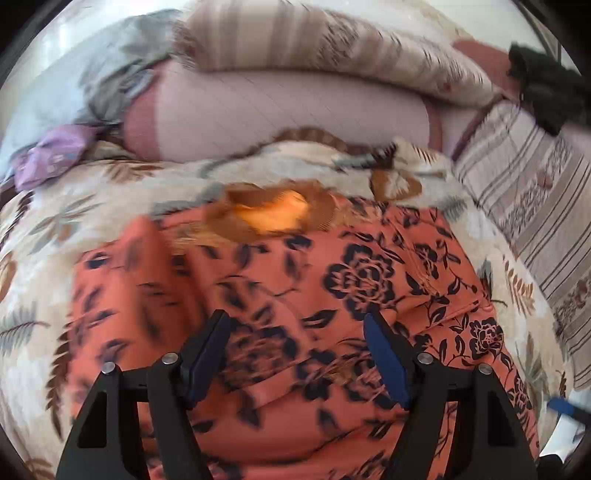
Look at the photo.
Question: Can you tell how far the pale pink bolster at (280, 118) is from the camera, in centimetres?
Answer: 36.8

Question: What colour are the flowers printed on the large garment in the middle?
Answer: Black or very dark

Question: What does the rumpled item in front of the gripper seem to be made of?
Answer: Woven fabric

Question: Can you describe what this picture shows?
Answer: Dark gripper jaws with blue tips reach towards a rumpled patterned garment on a leaf-print bedspread, with pillows and other cloths behind it.

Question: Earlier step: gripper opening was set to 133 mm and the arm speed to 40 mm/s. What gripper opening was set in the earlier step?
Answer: 133 mm

